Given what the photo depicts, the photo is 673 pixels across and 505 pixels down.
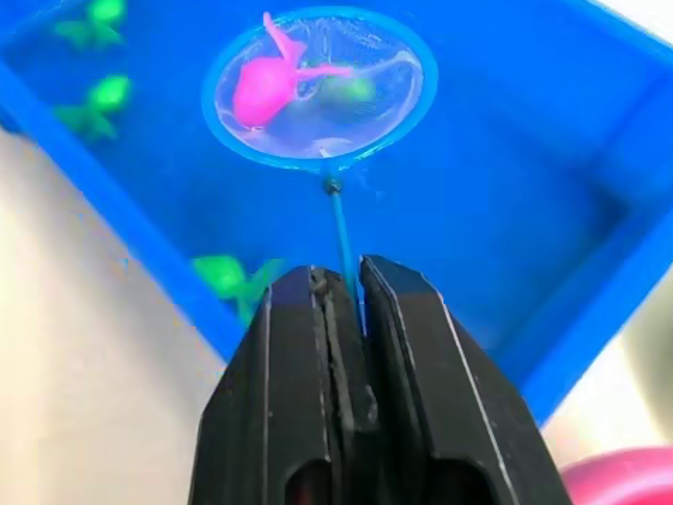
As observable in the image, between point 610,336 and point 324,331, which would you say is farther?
point 610,336

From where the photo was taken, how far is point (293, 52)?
18.8 cm

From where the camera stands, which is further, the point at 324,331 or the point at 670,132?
the point at 670,132

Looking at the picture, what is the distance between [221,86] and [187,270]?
6.1 cm

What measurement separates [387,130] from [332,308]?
111mm

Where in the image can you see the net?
[320,85]

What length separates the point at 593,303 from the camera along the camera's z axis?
0.558ft

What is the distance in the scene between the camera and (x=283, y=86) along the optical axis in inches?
7.34

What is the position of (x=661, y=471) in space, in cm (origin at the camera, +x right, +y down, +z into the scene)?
(8.0, 5.4, 14.1)

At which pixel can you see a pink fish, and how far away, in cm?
(268, 85), 18.5 cm

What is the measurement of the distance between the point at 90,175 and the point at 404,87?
11.0 cm

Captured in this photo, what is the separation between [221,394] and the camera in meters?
0.06

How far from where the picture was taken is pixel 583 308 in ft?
0.56

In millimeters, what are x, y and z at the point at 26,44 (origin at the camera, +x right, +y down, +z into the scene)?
(-167, -112, 283)

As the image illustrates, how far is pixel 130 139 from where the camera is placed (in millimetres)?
260

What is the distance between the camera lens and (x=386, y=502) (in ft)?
0.21

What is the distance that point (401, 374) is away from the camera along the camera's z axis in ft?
0.21

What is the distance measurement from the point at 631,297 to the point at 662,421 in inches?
3.48

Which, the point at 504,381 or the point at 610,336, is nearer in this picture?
the point at 504,381
